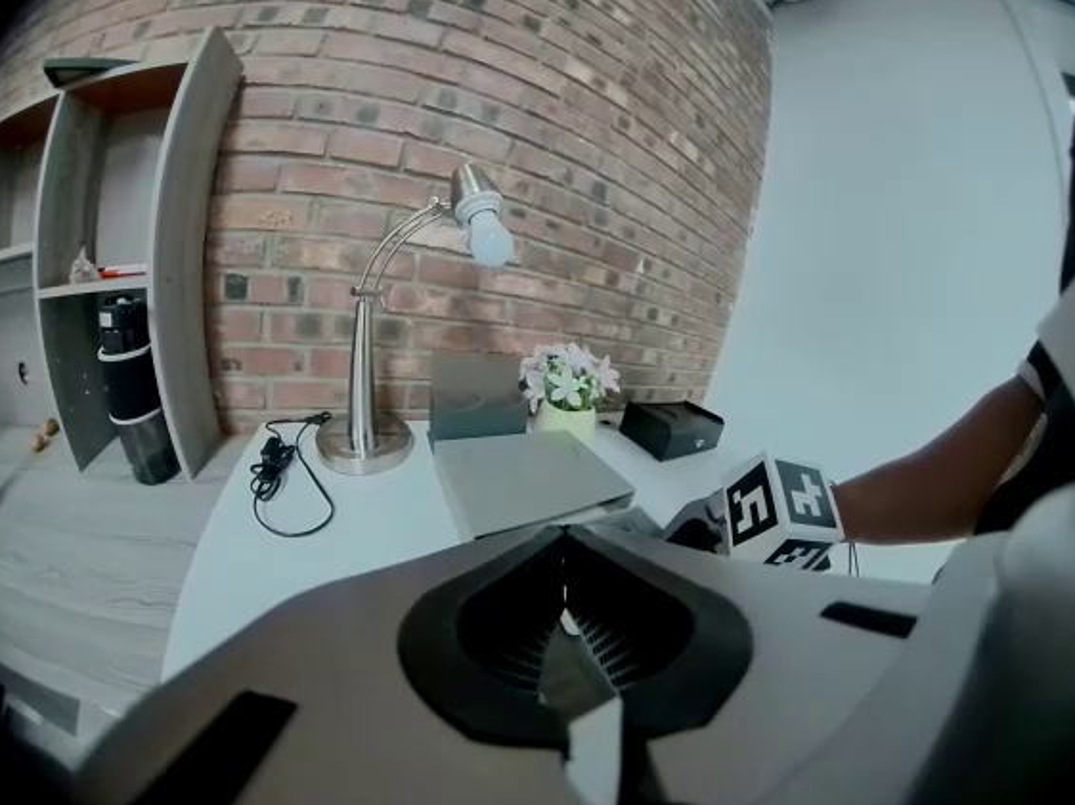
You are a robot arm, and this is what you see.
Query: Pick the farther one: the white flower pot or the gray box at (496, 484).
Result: white flower pot
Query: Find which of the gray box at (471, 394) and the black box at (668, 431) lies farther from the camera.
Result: black box
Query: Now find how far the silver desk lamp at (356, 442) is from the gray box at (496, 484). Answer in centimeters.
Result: 23.2
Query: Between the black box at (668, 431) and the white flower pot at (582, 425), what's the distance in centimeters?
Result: 18.3
